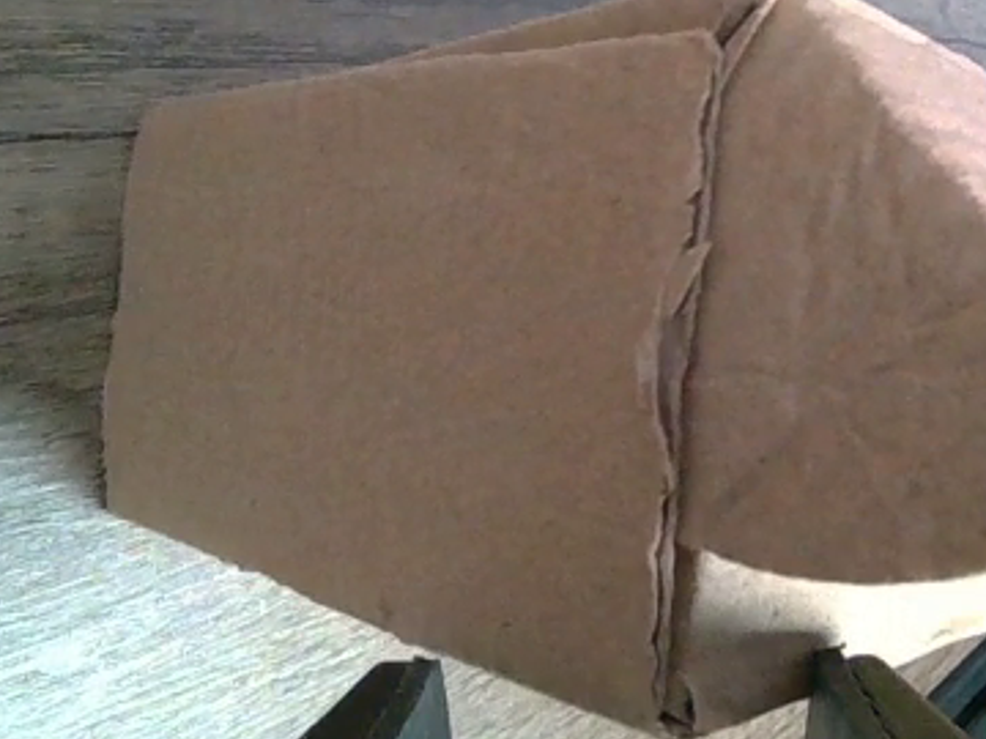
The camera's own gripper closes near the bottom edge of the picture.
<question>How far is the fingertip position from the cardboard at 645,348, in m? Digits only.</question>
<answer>0.036</answer>
